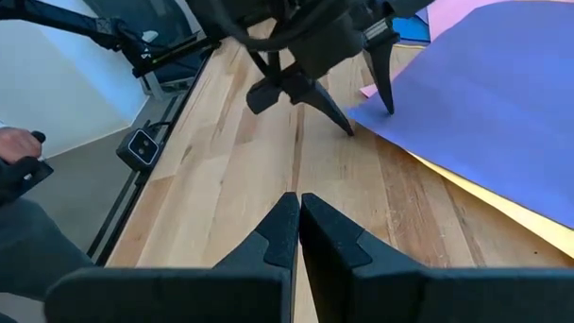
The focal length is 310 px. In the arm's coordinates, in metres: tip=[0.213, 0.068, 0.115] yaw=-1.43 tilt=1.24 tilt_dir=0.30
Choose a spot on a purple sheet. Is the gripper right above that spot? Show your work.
Purple sheet: at (482, 119)
Spot straight below the gripper: below the image
Offset right in the image ≈ 0.127 m
Offset up in the image ≈ 0.149 m
Image right, in the arm's axes = (cos(yaw), sin(yaw)) = (cos(-1.43), sin(-1.43)) = (0.140, -0.990)
Image up, in the arm's axes = (-sin(yaw), cos(yaw)) = (0.990, 0.140)
Move = offset right × image right + offset up × image up = 0.127 × (0.140, -0.990) + 0.149 × (0.990, 0.140) = (0.165, -0.105) m
New position = tip + move = (0.213, 0.068) + (0.165, -0.105) = (0.378, -0.037) m
Distance to move = √(0.165² + (-0.105)²) = 0.196 m
Lined up (within 0.02 m)? 0.196 ≥ 0.02, so no
